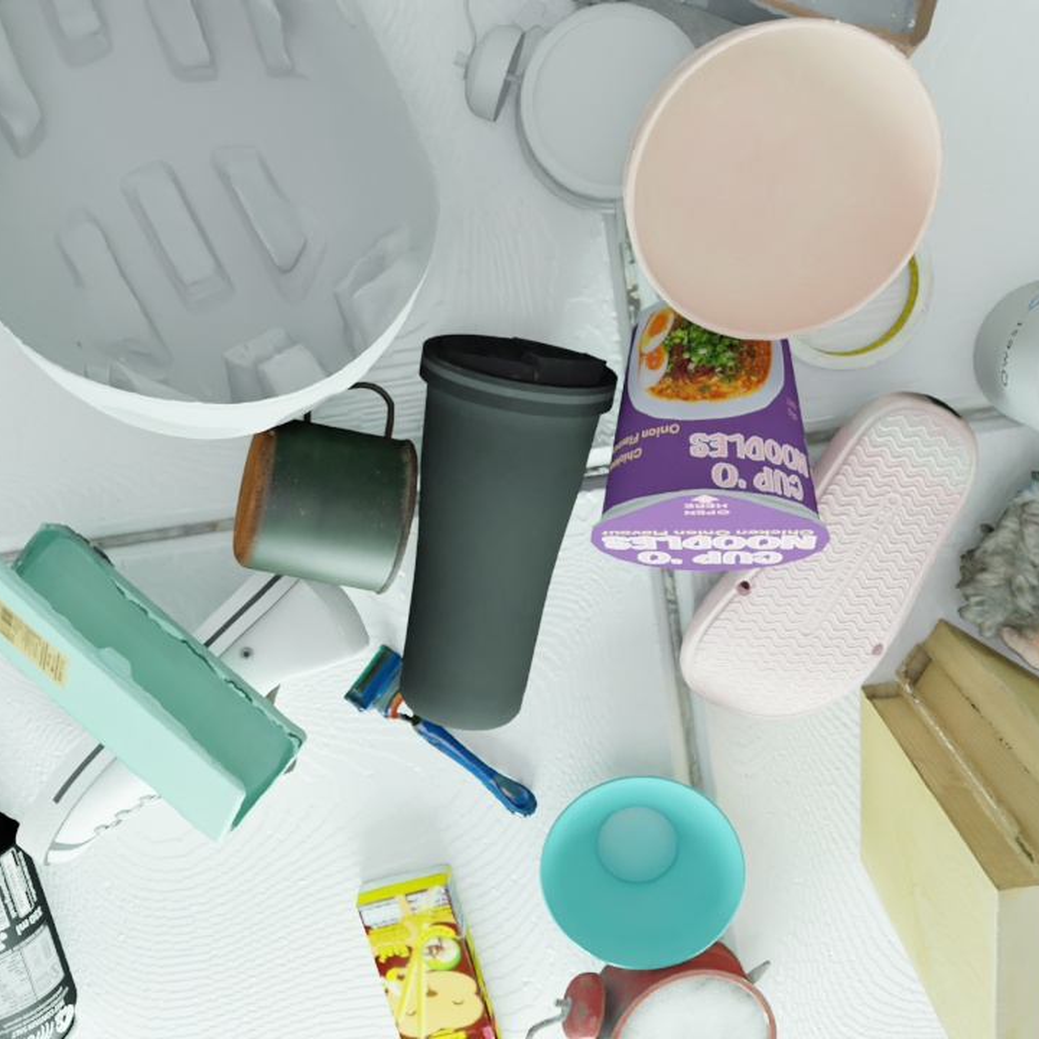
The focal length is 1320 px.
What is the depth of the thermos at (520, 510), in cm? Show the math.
Edges: (520, 337), (495, 729)
Actual span parallel to the image plane: about 21.8 cm
Span in pixels = sqrt((520 - 495)^2 + (729 - 337)^2) = 393 px
Distance from the camera = focal length * actual span / span in pixels = 1320 * 21.8 / 393 = 73.2 cm
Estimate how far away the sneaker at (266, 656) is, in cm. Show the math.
Edges: (44, 858), (366, 627)
Actual span parallel to the image plane: about 23.1 cm
Span in pixels = sqrt((366 - 44)^2 + (858 - 627)^2) = 396 px
Distance from the camera = focal length * actual span / span in pixels = 1320 * 23.1 / 396 = 77.0 cm
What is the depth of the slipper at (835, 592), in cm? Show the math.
Edges: (963, 419), (728, 709)
Actual span parallel to the image plane: about 21.3 cm
Span in pixels = sqrt((963 - 728)^2 + (709 - 419)^2) = 373 px
Distance from the camera = focal length * actual span / span in pixels = 1320 * 21.3 / 373 = 75.4 cm
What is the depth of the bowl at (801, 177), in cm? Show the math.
Edges: (781, 20), (781, 339)
Actual span parallel to the image plane: about 15.5 cm
Span in pixels = 339 - 20 = 319 px
Distance from the camera = focal length * actual span / span in pixels = 1320 * 15.5 / 319 = 64.1 cm
